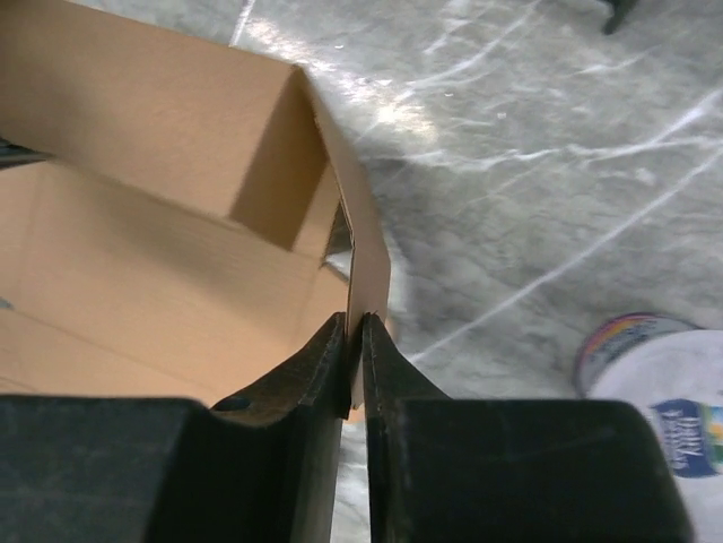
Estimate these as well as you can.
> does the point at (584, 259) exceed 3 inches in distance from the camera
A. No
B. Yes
B
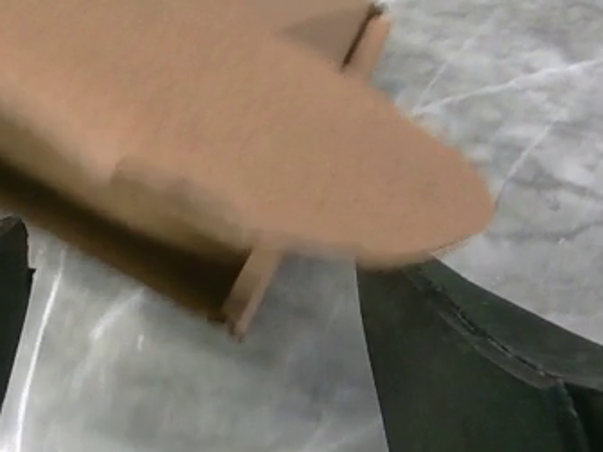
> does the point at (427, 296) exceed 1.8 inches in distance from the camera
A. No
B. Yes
B
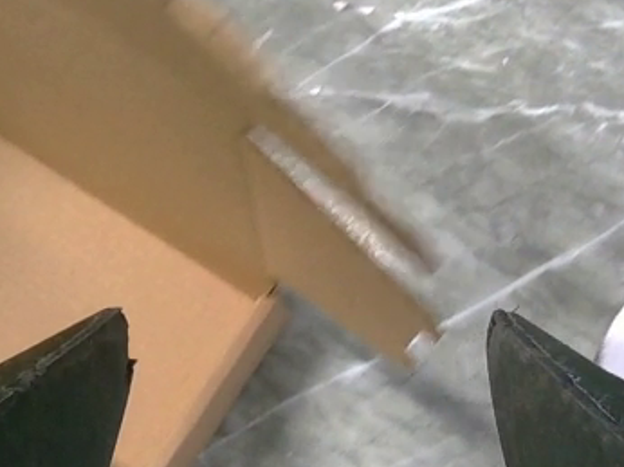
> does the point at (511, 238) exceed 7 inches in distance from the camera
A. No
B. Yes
B
